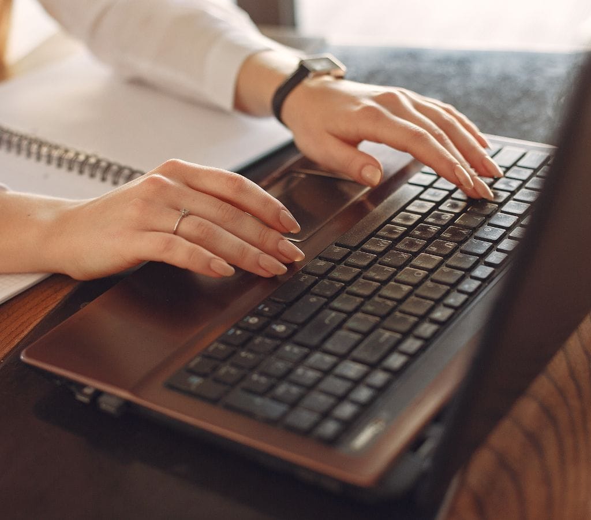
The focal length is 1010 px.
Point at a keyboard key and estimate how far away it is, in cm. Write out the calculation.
Position in the image: (319, 327)
Endpoints: (296, 342), (346, 295)
Size in the image = sqrt((346 - 296)^2 + (342 - 295)^2) = 69 px
Physical size: about 3.7 cm
Distance = focal length * physical size / size in the image = 1010 * 3.7 / 69 = 54.2 cm
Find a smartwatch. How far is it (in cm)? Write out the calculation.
Position in the image: (304, 73)
Endpoints: (272, 101), (335, 57)
Size in the image = sqrt((335 - 272)^2 + (101 - 57)^2) = 77 px
Physical size: about 6.1 cm
Distance = focal length * physical size / size in the image = 1010 * 6.1 / 77 = 80.0 cm
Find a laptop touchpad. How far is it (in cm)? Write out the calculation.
Position in the image: (314, 199)
Endpoints: (269, 192), (368, 190)
Size in the image = sqrt((368 - 269)^2 + (192 - 190)^2) = 99 px
Physical size: about 6.9 cm
Distance = focal length * physical size / size in the image = 1010 * 6.9 / 99 = 70.4 cm
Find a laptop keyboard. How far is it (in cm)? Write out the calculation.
Position in the image: (367, 305)
Endpoints: (222, 406), (547, 170)
Size in the image = sqrt((547 - 222)^2 + (406 - 170)^2) = 402 px
Physical size: about 22.0 cm
Distance = focal length * physical size / size in the image = 1010 * 22.0 / 402 = 55.3 cm
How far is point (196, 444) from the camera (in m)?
0.523
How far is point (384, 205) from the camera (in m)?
0.665
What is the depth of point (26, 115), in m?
0.864
